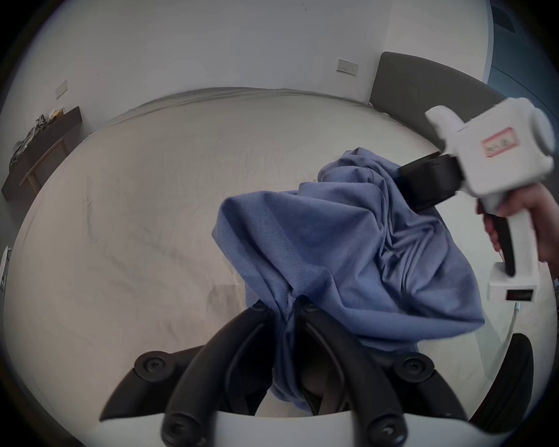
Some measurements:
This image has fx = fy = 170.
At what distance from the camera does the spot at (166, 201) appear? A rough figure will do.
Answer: 21 centimetres
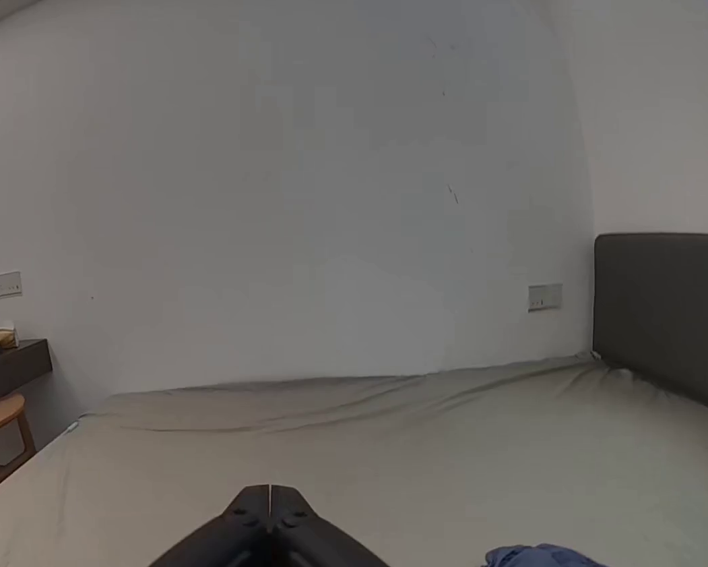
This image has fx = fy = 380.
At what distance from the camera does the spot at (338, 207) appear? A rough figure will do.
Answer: 132 centimetres
